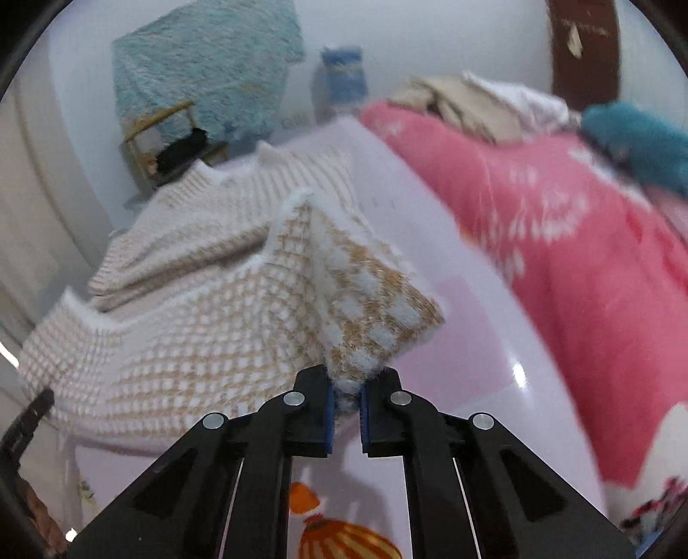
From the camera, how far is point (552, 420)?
0.116m

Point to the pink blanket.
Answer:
[580, 266]

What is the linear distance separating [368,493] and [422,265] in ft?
0.585

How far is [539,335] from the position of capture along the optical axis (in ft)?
0.555

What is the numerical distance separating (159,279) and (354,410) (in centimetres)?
28.4

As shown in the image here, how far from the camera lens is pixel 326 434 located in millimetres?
66

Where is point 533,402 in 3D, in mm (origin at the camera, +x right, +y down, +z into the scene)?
(119, 78, 129)

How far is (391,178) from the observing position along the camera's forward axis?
12.77 inches

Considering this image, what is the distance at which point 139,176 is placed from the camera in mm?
1278

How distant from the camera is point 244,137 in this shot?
144.2 centimetres

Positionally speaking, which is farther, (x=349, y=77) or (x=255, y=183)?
(x=349, y=77)

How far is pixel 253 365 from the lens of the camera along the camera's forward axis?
0.168 m

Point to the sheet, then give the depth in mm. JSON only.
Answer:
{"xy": [518, 373], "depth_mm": 144}

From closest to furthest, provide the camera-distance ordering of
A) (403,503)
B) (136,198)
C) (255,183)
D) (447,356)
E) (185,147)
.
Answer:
(403,503), (447,356), (255,183), (185,147), (136,198)

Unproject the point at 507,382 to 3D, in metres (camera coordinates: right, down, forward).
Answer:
(0.104, 0.065, 0.143)

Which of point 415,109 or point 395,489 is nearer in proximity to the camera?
point 395,489

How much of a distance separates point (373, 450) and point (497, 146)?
0.446m

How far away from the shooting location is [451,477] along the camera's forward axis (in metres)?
0.046

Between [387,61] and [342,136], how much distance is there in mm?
1333
